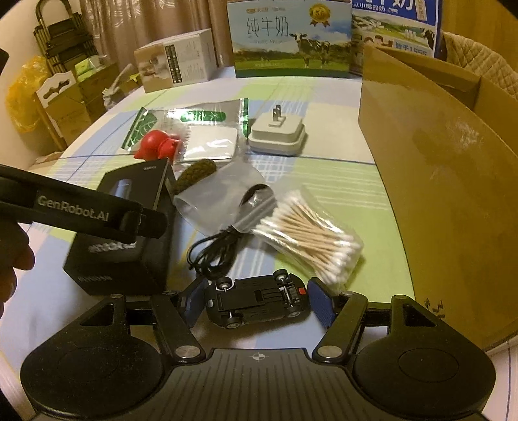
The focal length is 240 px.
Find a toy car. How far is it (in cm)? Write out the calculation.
Pixel: (236, 303)
Endpoints: (252, 277), (260, 322)
Apparent size = sqrt((260 - 252)**2 + (322 - 277)**2) = 46 px
Physical size ~ 2.6 cm
Distance from the camera = focal length * physical size / apparent size = 240 * 2.6 / 46 = 13.6 cm
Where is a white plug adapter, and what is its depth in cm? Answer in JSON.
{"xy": [275, 133], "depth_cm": 26.7}
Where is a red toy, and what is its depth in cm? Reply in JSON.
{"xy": [157, 145], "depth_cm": 27.5}
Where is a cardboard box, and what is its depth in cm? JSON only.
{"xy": [184, 59], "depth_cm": 46.3}
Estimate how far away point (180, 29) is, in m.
1.081
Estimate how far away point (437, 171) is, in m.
0.119
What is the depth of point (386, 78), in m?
0.180
